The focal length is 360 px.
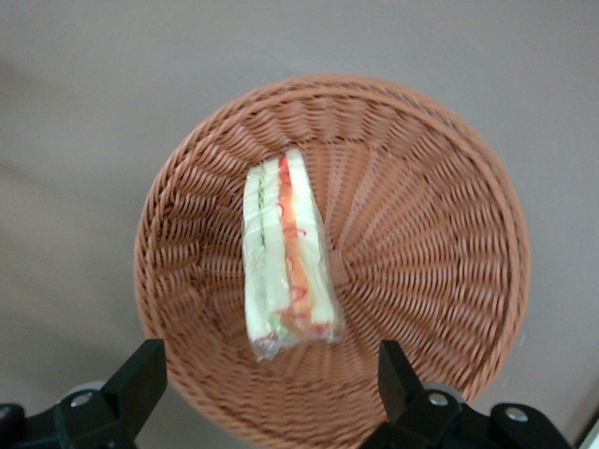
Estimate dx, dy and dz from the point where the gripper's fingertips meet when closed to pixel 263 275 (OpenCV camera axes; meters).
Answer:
(-0.010, -0.026, 0.048)

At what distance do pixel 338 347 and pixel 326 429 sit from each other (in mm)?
66

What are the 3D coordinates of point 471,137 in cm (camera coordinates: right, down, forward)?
(11.7, -6.4, 25.1)

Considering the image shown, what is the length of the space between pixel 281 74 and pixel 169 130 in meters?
0.105

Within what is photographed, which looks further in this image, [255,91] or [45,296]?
[45,296]

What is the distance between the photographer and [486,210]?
0.270 m

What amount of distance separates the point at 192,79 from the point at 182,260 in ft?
0.494

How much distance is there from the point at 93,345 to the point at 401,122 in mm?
336

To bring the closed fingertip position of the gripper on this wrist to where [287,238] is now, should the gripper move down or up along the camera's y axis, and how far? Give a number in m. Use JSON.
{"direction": "up", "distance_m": 0.046}

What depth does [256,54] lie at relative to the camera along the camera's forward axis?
296mm

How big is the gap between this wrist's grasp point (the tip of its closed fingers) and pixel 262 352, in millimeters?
41

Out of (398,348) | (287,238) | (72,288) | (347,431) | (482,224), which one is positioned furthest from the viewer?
(72,288)

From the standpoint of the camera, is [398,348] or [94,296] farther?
[94,296]

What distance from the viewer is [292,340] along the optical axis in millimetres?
201

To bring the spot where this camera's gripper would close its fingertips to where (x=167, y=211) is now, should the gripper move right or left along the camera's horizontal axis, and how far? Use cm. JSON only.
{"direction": "left", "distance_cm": 8.8}

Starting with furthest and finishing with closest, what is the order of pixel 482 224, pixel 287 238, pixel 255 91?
pixel 482 224
pixel 255 91
pixel 287 238

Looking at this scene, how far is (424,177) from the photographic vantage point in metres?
0.294

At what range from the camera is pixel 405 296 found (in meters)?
0.309

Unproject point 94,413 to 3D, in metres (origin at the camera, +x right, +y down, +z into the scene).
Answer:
(-0.057, 0.050, 0.098)

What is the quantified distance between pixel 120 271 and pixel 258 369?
0.153 metres

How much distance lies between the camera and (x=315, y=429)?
29.8 cm

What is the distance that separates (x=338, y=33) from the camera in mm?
292

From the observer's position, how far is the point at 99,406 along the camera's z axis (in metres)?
0.103

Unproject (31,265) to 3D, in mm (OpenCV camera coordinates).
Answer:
(-246, 33, 327)

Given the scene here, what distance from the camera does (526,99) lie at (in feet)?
0.974

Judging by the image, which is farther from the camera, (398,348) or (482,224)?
(482,224)

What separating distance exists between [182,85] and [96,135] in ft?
0.283
